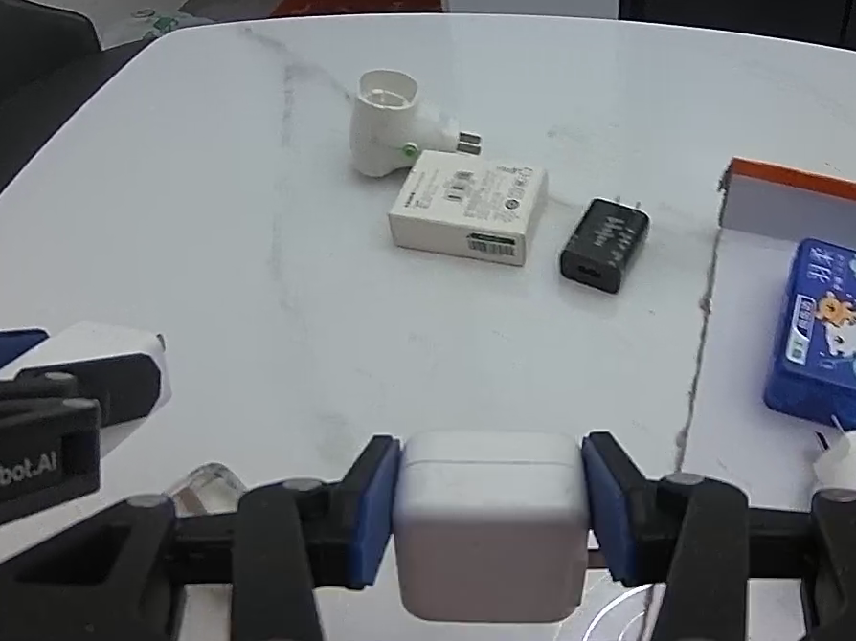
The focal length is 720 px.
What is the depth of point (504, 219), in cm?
37.5
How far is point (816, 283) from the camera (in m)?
0.318
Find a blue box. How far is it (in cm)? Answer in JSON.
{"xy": [842, 319], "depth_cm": 30.3}
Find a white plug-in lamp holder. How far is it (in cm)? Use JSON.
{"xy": [394, 124], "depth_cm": 40.7}
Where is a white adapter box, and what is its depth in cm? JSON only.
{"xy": [459, 202], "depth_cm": 38.7}
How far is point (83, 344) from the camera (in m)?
0.185
